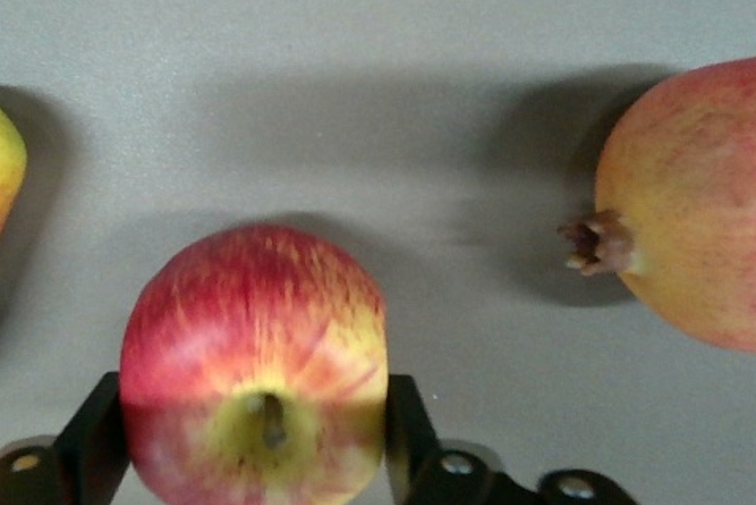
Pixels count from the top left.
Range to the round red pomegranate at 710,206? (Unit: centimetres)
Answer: Roughly 13.3 cm.
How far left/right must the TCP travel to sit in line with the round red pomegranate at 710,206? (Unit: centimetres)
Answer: 10.1 cm to the right.
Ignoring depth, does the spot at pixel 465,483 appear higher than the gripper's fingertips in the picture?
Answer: No.
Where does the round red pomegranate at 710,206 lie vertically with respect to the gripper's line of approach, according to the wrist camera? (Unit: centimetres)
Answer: I'd say 6.1 cm up.
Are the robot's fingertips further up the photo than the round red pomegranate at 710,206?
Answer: No.
